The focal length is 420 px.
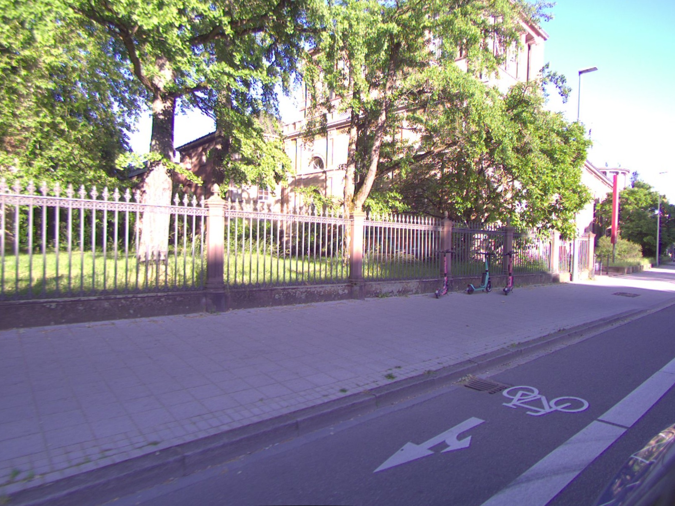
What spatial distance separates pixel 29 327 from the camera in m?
5.63

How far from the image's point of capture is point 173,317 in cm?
681

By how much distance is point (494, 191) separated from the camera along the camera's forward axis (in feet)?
64.4

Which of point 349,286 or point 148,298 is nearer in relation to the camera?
point 148,298

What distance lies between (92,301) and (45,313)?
63 centimetres

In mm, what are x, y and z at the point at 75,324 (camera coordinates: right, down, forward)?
(-3916, 1031, 5995)

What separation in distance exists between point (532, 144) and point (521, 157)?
649 mm

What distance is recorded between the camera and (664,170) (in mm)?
41709

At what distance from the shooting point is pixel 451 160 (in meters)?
19.5

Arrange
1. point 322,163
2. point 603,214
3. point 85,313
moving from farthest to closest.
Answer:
point 603,214 > point 322,163 > point 85,313

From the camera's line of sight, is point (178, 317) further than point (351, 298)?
No

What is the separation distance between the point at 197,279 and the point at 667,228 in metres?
50.6

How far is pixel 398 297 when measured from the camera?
409 inches

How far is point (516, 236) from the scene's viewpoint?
16.0m

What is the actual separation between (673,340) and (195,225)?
28.0 feet

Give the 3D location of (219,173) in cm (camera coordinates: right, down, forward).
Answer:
(-417, -270, 1448)

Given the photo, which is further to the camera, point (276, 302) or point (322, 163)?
point (322, 163)

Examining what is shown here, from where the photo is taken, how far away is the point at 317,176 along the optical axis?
31602 mm

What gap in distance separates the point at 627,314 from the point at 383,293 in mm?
5633

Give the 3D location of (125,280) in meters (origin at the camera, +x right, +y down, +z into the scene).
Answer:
(-4.01, 0.50, 7.64)

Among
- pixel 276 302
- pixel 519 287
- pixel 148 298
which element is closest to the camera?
pixel 148 298

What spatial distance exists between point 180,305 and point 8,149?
805 inches

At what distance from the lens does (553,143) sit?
630 inches
